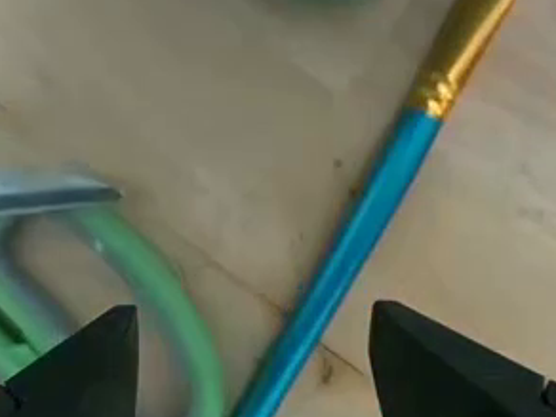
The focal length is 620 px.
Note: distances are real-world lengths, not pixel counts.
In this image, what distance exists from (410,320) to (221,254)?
4.9 cm

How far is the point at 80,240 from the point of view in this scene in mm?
133

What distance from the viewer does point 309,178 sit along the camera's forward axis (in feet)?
0.437

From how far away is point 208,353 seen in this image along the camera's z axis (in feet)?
0.425

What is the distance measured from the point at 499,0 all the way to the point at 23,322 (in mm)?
118

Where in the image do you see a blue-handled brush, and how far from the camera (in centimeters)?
[366, 237], 12.8 centimeters

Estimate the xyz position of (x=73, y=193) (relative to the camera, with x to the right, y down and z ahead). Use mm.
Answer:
(-44, -3, 129)

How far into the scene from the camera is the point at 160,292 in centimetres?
12.9

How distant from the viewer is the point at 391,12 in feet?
0.433

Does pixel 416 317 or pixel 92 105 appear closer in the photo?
pixel 416 317

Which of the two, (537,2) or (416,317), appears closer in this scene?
(416,317)

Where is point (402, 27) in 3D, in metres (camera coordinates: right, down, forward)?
(0.025, -0.037, 0.132)

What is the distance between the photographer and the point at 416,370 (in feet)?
0.295

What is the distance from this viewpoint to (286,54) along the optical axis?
0.133 m

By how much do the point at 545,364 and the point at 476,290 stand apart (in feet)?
0.067

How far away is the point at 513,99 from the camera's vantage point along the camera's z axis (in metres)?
0.131

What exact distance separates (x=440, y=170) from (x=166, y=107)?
59 mm
